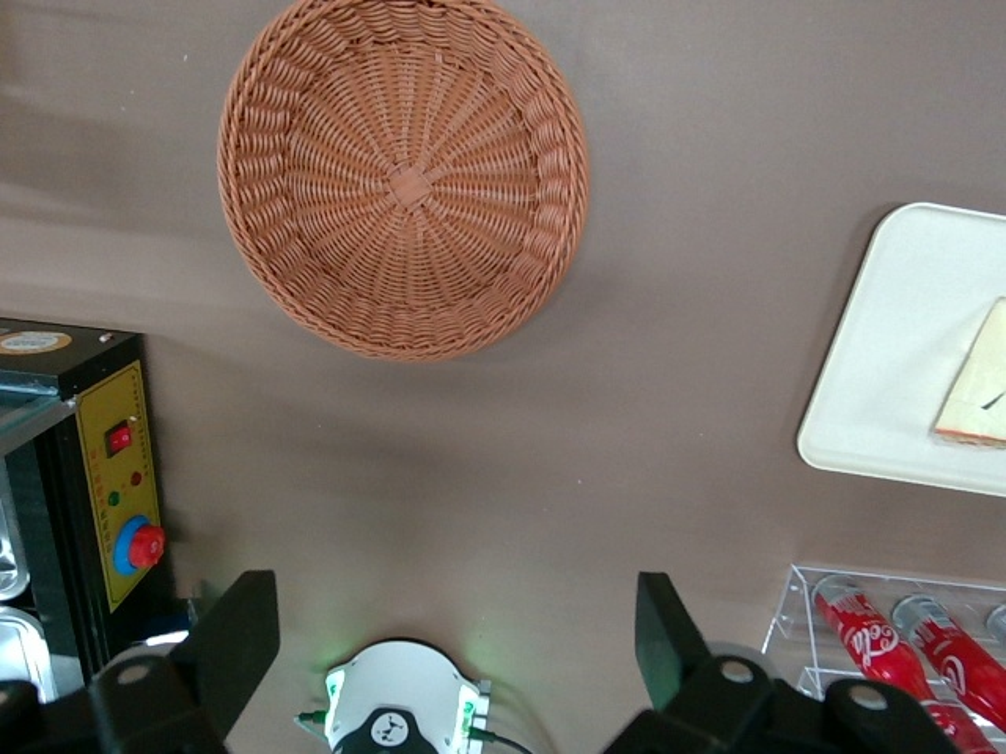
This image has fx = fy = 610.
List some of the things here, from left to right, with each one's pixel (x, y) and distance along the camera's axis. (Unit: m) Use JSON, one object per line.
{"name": "black and yellow machine", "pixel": [87, 577], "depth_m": 0.546}
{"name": "round wicker basket", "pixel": [406, 179], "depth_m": 0.523}
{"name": "clear plastic container", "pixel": [807, 654], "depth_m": 0.719}
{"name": "red soda bottle", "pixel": [865, 633], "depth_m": 0.600}
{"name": "white rectangular tray", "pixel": [928, 281], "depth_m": 0.553}
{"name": "red soda bottle", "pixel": [969, 669], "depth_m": 0.593}

